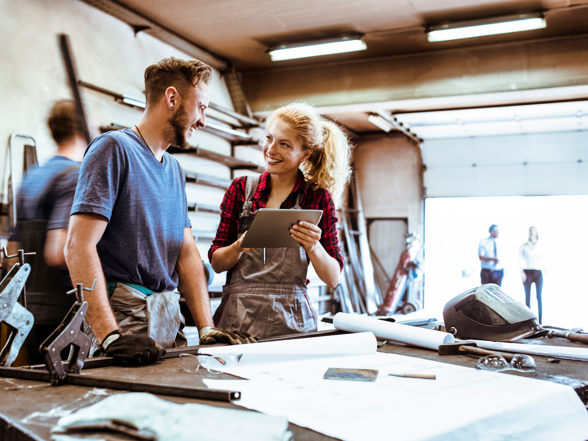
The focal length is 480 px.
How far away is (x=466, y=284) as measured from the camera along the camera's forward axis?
9224 mm

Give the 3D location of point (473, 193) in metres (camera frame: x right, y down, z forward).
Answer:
(3.38, -0.50, 9.12)

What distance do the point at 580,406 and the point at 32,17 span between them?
4584mm

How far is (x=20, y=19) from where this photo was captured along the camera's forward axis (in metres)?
3.89

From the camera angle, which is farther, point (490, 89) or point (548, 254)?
point (548, 254)

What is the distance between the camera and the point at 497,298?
1.73 meters

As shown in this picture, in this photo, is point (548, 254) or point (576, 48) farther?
point (548, 254)

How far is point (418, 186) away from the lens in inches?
376

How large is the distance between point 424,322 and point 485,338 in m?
0.38

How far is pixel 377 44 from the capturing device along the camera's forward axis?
230 inches

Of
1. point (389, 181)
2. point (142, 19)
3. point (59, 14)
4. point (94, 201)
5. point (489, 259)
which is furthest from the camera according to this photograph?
point (389, 181)

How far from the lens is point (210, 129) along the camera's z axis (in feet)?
18.2

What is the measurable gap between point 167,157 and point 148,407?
1231 millimetres

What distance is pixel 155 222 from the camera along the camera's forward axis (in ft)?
5.30

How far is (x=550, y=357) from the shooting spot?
1.46 meters

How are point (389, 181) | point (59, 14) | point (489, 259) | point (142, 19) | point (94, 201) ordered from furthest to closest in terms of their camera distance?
point (389, 181) → point (489, 259) → point (142, 19) → point (59, 14) → point (94, 201)

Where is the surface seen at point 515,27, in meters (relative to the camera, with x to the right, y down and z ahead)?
(2.29, -1.99, 5.03)

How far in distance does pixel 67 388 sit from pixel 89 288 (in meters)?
0.36

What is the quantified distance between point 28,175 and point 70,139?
26 cm

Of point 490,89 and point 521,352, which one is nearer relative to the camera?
point 521,352

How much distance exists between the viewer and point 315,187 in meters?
2.14

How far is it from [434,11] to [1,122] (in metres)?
4.21

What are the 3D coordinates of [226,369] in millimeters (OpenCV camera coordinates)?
(-168, 369, 1190)
